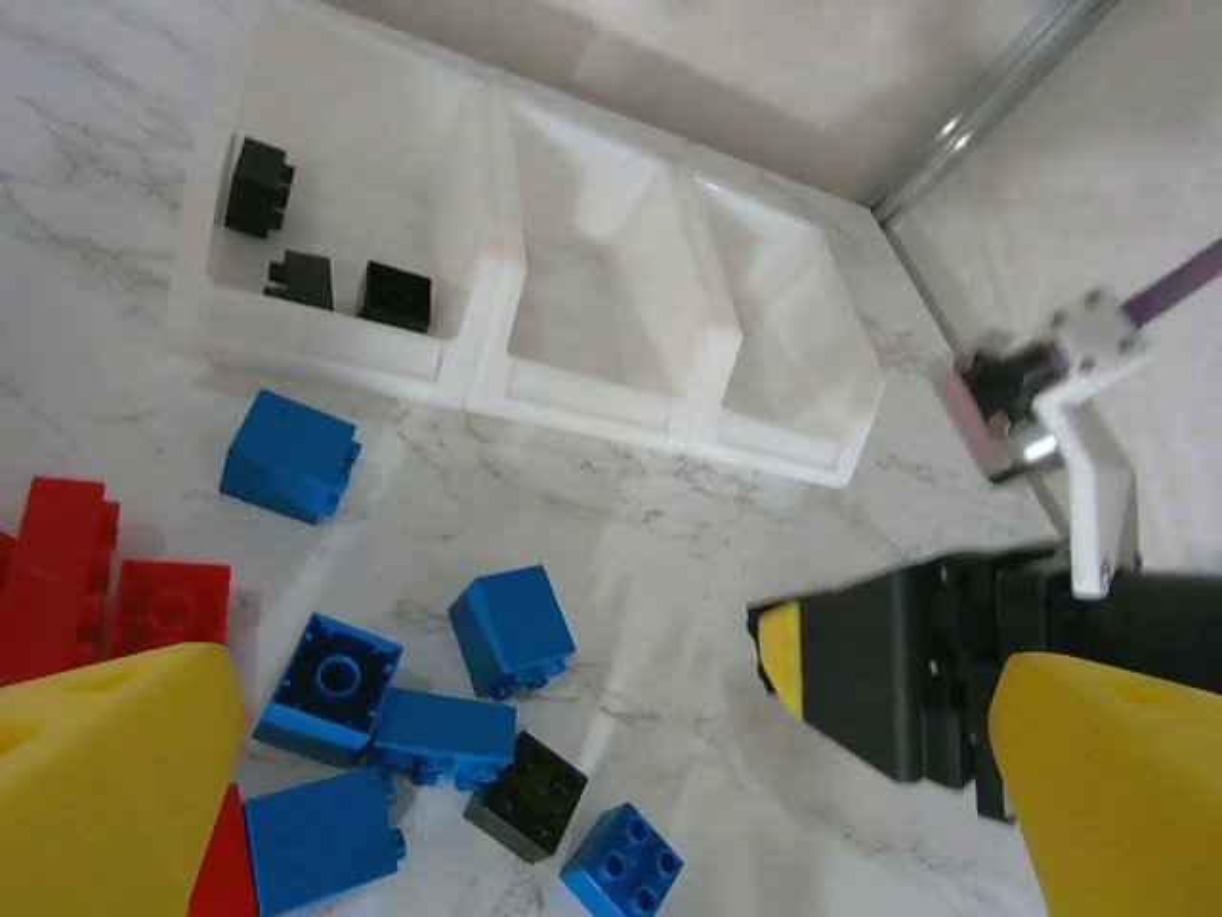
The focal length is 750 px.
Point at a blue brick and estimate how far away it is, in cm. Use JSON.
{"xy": [325, 839], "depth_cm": 21.5}
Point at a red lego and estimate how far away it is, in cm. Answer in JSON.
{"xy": [172, 602], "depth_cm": 23.9}
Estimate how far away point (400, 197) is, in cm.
42.8
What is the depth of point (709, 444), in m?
0.396
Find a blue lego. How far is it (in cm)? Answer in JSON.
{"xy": [291, 459], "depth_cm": 27.6}
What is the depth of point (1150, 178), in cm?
62.0
